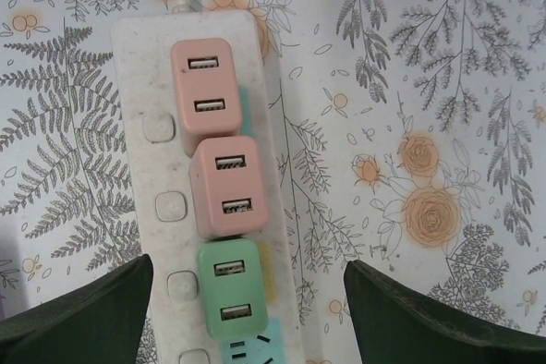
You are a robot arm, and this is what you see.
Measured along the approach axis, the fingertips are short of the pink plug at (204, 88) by 5.4 cm.
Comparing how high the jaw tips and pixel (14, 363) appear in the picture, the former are higher.
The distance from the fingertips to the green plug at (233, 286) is 1.0 cm.
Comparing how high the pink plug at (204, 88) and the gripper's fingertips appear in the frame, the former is higher.
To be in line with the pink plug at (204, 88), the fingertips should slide 1.8 cm to the left.
